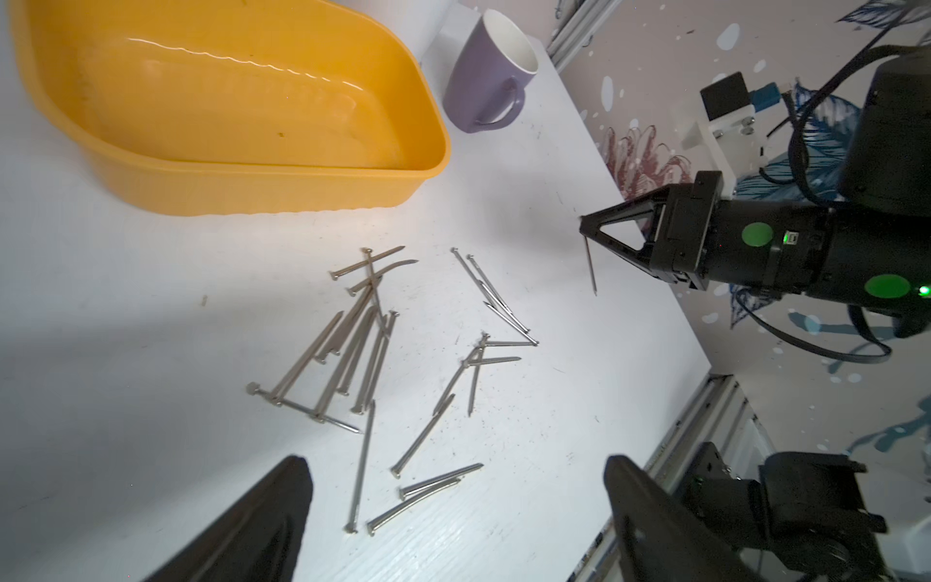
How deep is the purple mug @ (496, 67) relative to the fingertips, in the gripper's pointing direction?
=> roughly 34.8 centimeters
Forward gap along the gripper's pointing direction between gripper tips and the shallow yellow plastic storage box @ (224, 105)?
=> roughly 22.4 centimeters
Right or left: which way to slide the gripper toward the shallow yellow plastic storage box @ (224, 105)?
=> left
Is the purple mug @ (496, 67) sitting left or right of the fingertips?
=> right
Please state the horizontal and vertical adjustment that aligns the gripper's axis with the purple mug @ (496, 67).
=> 3.9 centimeters right / 12.4 centimeters up
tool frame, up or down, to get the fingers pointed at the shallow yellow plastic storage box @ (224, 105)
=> up
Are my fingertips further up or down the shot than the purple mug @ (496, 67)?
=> down
